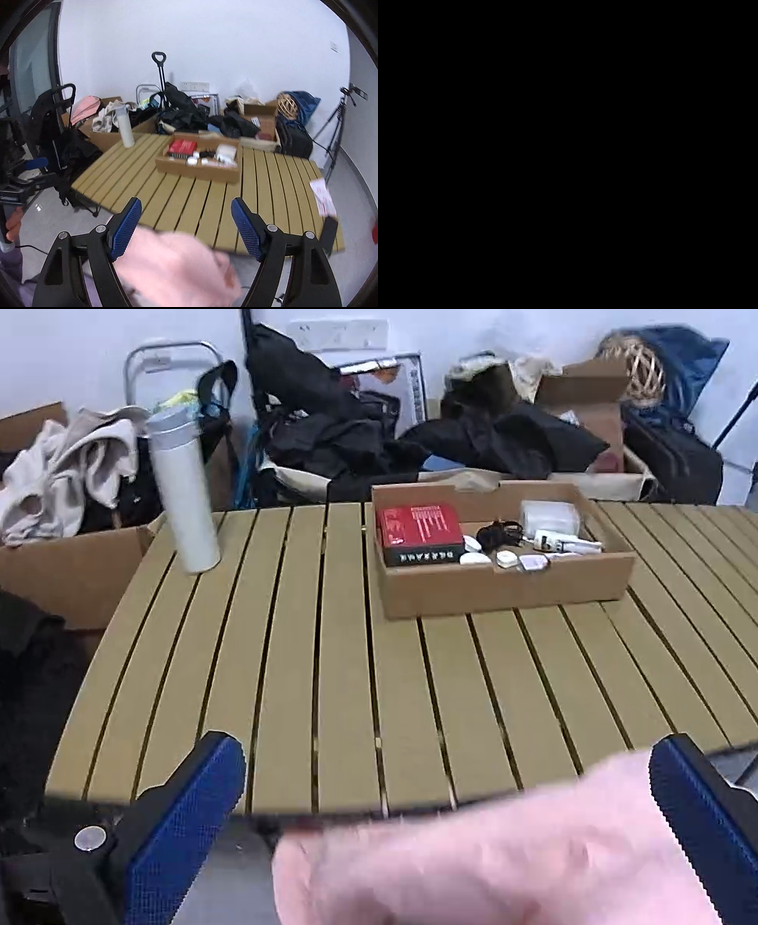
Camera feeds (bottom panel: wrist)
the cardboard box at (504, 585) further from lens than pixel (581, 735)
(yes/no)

Yes.

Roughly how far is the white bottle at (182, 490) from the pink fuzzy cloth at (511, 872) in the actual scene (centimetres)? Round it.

About 55 cm, straight-line.

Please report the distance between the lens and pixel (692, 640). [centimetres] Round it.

Approximately 51 cm.

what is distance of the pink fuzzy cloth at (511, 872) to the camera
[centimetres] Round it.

Its depth is about 28 cm.

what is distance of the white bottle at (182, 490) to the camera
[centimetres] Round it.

57 cm.

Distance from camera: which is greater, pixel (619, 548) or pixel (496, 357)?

It would be pixel (496, 357).

